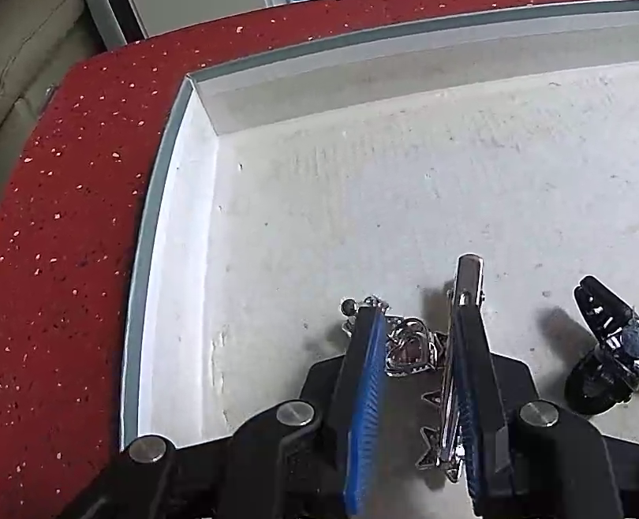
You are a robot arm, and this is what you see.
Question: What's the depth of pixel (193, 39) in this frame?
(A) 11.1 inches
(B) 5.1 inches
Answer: (A)

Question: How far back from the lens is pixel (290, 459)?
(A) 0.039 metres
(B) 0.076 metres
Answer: (B)

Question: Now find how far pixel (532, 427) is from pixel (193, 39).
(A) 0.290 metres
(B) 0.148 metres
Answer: (A)

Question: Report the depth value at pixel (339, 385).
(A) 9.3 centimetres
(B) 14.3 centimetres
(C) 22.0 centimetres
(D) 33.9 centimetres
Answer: (A)

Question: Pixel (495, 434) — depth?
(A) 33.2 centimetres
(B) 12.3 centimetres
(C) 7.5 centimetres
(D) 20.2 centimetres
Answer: (C)

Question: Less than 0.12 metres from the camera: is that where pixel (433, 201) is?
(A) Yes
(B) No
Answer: (B)

